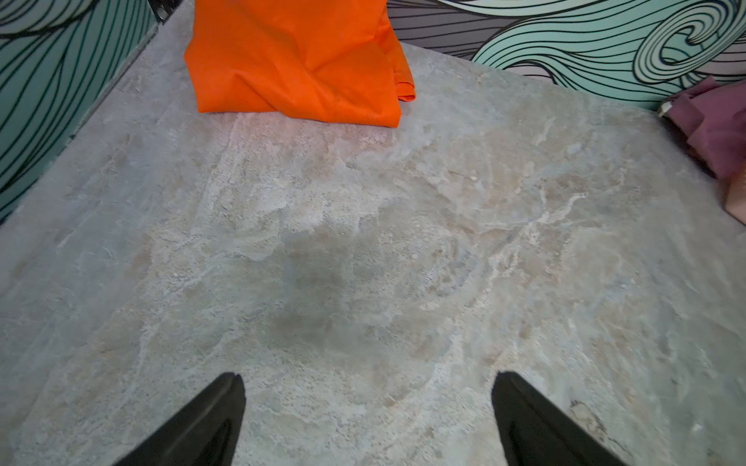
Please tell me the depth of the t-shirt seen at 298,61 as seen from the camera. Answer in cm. 26.5
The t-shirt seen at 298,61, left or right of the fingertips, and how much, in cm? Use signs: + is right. -7.1
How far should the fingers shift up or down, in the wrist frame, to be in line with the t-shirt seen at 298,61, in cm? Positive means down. -11.8
